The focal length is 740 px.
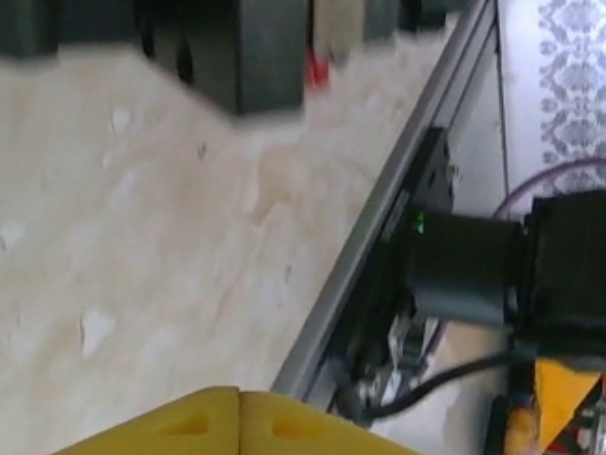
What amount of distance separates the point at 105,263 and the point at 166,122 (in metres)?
0.05

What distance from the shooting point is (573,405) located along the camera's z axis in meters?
0.85

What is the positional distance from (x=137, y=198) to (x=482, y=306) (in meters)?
0.24

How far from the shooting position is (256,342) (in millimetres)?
289

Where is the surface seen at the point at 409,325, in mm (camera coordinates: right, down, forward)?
(59, 54, 425)

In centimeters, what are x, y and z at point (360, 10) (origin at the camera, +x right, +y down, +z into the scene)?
(0.7, -2.5, 8.5)

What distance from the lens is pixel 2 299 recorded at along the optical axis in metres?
0.17

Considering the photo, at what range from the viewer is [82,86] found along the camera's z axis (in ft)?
0.60

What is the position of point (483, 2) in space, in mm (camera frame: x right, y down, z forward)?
(151, -189, 616)

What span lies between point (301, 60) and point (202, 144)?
158mm

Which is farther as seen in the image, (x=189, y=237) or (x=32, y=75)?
(x=189, y=237)

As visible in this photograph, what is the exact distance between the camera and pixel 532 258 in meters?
0.38

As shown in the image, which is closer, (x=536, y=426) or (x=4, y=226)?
(x=4, y=226)

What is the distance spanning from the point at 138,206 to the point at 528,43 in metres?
0.54

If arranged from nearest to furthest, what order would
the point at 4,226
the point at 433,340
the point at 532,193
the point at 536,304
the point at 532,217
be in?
the point at 4,226 < the point at 536,304 < the point at 532,217 < the point at 433,340 < the point at 532,193

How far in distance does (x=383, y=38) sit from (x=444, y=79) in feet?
1.43

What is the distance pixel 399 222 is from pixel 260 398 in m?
0.33

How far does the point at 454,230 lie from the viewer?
16.15 inches

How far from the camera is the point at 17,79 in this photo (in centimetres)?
16.2

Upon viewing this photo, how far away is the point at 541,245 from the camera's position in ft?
1.24

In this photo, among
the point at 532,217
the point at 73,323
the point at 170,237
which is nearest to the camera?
the point at 73,323

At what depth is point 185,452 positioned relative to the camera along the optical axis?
0.249 feet
